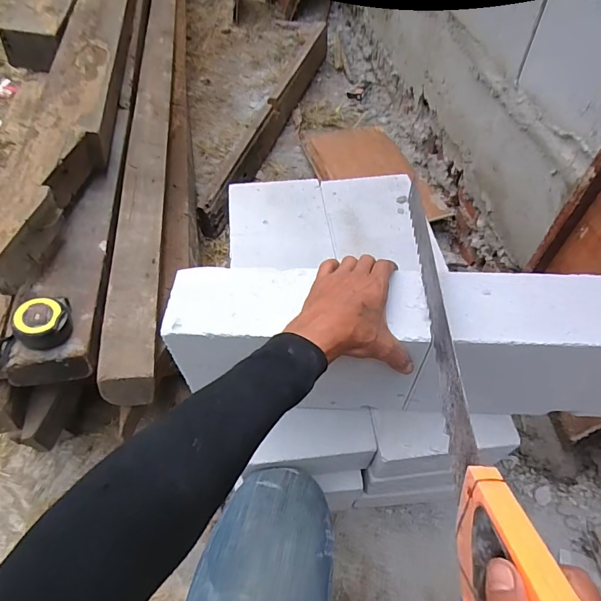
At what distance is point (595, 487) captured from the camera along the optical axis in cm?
75.5

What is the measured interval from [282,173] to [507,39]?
26.79 inches

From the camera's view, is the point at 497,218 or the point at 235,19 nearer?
the point at 497,218

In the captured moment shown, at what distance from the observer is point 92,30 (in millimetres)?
849

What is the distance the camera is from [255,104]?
143.9cm

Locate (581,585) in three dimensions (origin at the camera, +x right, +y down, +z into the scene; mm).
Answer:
(149, 151, 220)

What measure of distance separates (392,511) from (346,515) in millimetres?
88

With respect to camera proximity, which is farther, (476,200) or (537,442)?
(476,200)

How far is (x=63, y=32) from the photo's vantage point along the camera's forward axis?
835mm

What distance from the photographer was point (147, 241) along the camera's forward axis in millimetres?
704

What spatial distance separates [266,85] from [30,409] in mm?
1288

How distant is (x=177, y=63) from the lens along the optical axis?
1209 millimetres

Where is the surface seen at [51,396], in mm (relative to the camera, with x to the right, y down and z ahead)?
(-395, 153, 658)

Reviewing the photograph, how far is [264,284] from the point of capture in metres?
0.482

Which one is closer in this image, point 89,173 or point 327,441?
point 327,441

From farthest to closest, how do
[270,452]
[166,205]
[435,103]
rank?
[435,103]
[166,205]
[270,452]

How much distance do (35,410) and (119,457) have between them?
1.597 ft

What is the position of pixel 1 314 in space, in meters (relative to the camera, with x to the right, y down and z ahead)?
(-0.412, 0.020, 0.571)

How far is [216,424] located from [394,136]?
121.8 cm

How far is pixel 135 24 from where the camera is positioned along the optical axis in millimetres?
1040

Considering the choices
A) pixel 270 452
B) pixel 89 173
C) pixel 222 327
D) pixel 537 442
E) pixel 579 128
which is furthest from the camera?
pixel 537 442

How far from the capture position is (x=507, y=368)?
1.914 feet

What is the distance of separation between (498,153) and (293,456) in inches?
28.54
